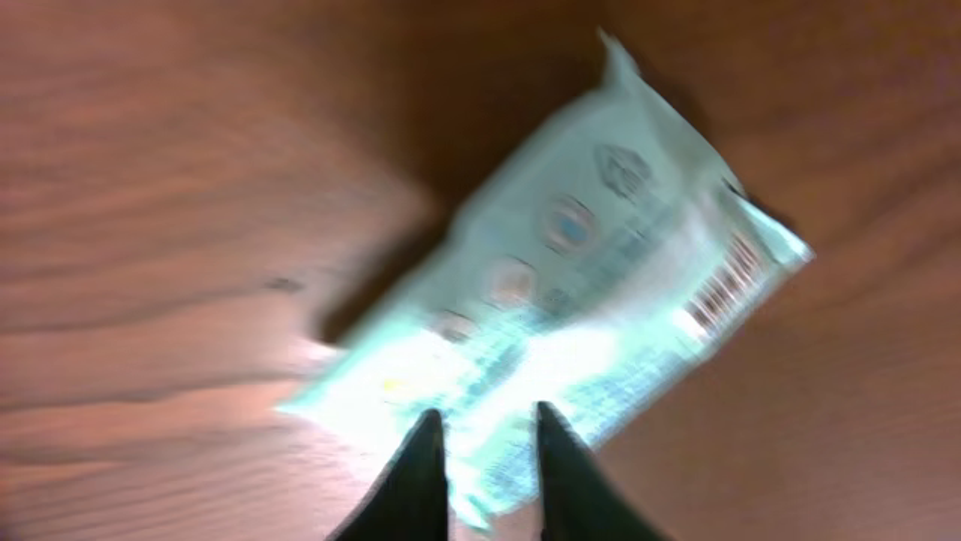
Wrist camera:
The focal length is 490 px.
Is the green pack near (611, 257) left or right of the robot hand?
right
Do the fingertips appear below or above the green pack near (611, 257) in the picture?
below
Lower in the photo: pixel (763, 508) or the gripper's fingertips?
pixel (763, 508)
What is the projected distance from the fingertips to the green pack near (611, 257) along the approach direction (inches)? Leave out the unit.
1.4
